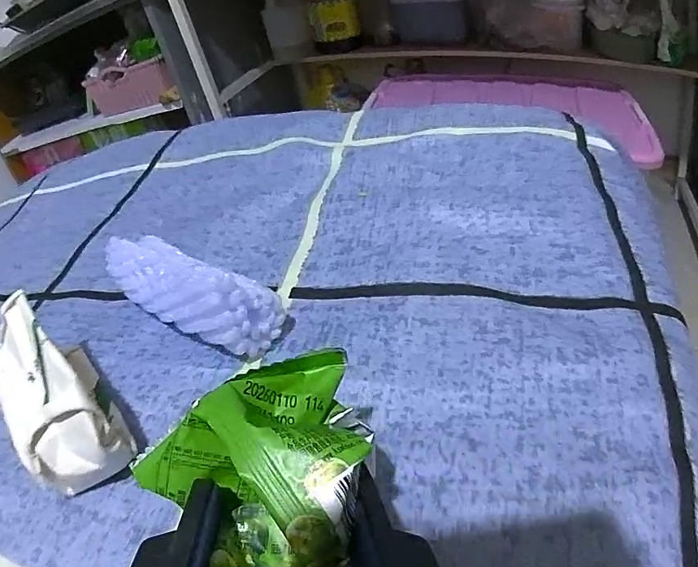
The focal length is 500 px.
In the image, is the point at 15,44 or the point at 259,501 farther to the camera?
the point at 15,44

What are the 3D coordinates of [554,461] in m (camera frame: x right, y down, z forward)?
(0.065, 0.052, 0.139)

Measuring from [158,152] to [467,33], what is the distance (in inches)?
32.42

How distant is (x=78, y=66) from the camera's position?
1064 millimetres

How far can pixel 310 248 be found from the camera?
0.25 m

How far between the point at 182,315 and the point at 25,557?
0.387 feet

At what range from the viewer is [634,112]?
0.78 metres

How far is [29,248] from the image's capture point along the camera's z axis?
33.8 cm

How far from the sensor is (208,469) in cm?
11.0

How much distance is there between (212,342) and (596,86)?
999mm

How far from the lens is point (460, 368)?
0.17 m

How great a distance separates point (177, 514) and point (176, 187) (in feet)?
0.84

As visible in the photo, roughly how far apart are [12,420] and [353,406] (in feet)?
0.45

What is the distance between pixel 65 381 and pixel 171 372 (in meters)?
0.05

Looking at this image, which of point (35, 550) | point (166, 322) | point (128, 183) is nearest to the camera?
point (35, 550)

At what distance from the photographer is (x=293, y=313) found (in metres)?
0.21

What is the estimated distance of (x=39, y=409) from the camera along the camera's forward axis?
0.16 meters

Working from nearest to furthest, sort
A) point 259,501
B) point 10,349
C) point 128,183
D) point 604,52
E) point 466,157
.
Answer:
1. point 259,501
2. point 10,349
3. point 466,157
4. point 128,183
5. point 604,52

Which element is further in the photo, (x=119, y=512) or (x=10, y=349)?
(x=10, y=349)

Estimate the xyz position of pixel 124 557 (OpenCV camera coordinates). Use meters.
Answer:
(-0.074, 0.090, 0.136)

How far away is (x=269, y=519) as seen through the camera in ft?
0.31

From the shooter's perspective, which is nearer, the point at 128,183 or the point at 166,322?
the point at 166,322

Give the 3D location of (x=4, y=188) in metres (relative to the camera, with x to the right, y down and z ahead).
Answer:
(-0.948, -0.313, 1.158)
